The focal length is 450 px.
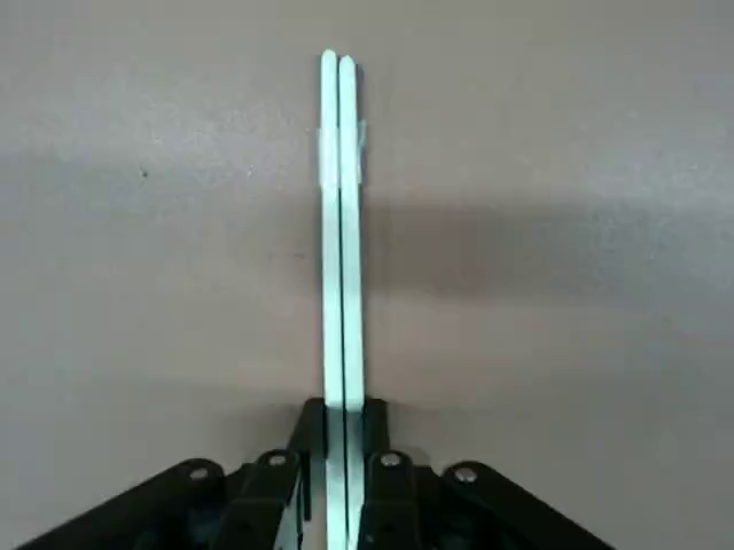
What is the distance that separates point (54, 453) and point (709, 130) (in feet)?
0.811

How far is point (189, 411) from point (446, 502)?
0.098m

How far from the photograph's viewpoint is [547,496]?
0.521ft

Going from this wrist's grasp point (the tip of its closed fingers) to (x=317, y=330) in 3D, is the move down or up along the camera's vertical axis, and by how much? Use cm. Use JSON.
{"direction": "up", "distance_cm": 3.4}

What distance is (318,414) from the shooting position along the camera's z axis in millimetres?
142

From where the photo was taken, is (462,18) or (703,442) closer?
(462,18)

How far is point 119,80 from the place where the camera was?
0.455ft

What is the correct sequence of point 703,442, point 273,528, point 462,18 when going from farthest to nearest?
point 703,442 > point 462,18 > point 273,528

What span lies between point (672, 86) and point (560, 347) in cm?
8.9

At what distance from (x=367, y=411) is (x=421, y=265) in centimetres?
5.0

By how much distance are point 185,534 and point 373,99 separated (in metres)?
0.127

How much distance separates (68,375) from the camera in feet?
0.509

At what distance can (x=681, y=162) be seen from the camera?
0.139 meters

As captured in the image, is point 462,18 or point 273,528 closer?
point 273,528

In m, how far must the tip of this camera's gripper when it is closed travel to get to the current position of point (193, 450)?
0.056

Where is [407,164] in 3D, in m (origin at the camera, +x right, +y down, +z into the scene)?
(0.012, -0.037, 0.141)

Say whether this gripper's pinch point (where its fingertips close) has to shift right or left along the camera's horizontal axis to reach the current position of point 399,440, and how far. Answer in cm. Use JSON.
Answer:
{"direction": "right", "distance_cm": 1.9}

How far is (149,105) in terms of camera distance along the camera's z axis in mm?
140

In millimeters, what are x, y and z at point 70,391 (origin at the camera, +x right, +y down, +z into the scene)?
(-106, 39, 156)

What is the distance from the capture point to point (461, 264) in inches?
5.75

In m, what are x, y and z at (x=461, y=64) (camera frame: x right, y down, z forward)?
(0.028, -0.067, 0.136)

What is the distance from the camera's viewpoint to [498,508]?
90 mm

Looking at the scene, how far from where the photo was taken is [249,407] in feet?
0.510

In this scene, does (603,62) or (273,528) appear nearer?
(273,528)

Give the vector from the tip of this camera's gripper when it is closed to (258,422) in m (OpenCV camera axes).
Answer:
(-0.031, -0.001, 0.000)

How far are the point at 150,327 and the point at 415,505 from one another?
11.0 centimetres

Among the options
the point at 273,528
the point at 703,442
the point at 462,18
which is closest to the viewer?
the point at 273,528
